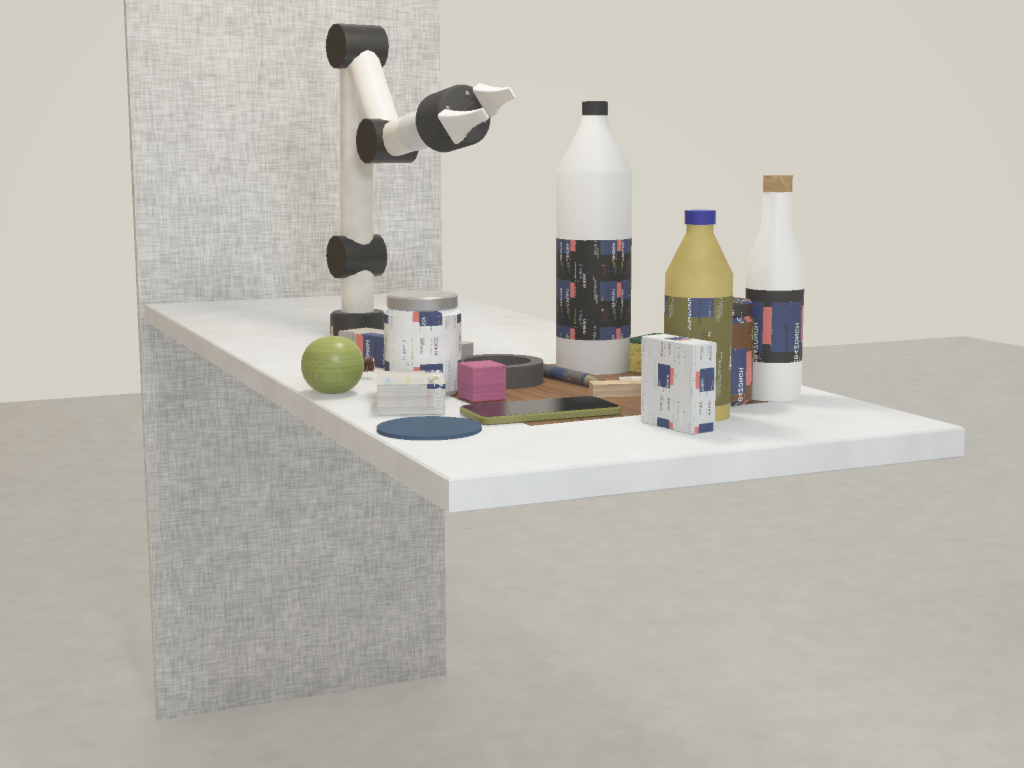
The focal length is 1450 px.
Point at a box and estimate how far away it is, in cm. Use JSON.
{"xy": [411, 393], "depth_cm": 142.8}
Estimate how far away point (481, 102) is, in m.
1.746
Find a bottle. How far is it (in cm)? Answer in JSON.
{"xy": [776, 297], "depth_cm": 148.4}
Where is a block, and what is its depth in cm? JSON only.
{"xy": [615, 388], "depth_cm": 152.8}
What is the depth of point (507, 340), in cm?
197.2
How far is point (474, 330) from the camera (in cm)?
207.8
